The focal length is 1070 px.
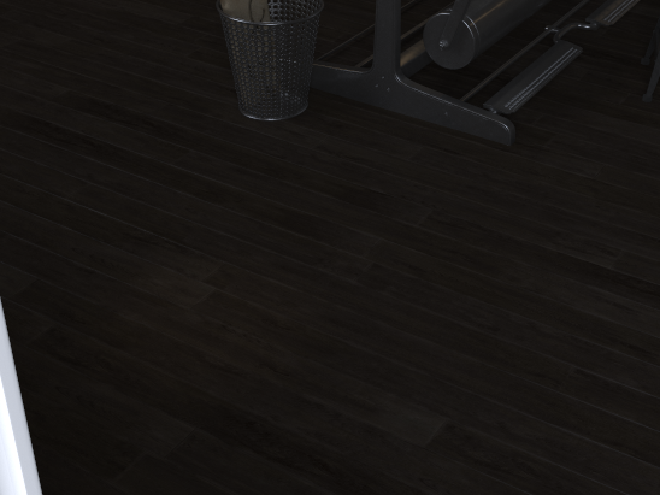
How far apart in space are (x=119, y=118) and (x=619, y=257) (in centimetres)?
173

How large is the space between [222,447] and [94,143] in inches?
57.9

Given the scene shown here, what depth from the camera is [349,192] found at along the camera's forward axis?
3.24 m

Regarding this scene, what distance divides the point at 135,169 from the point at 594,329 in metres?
1.51

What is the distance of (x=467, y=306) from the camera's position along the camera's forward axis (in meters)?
2.77

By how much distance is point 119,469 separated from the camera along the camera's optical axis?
90.7 inches

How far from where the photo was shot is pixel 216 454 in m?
2.33

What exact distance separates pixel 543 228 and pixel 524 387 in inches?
27.8

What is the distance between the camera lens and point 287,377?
2538mm

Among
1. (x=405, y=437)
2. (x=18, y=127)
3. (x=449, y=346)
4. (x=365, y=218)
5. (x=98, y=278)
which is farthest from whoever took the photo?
(x=18, y=127)

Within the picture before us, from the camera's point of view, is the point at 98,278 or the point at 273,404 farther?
the point at 98,278

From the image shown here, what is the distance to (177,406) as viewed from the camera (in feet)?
8.07

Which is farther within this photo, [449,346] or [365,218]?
[365,218]

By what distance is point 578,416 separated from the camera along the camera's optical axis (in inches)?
95.4

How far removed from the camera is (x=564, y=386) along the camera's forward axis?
98.7 inches

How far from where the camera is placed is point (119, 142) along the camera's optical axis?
3.50 meters

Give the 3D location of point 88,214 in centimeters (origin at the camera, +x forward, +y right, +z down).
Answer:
(314, -70, -9)

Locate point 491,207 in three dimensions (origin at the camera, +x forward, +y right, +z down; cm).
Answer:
(317, 48, -12)

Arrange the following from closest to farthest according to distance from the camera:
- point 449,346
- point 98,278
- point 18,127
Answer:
point 449,346
point 98,278
point 18,127

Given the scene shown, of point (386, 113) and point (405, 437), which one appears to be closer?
point (405, 437)

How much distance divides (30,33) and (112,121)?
86 cm

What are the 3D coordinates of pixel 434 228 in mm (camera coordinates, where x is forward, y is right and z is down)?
(3071, 302, -56)

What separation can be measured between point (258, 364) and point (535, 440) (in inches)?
26.9
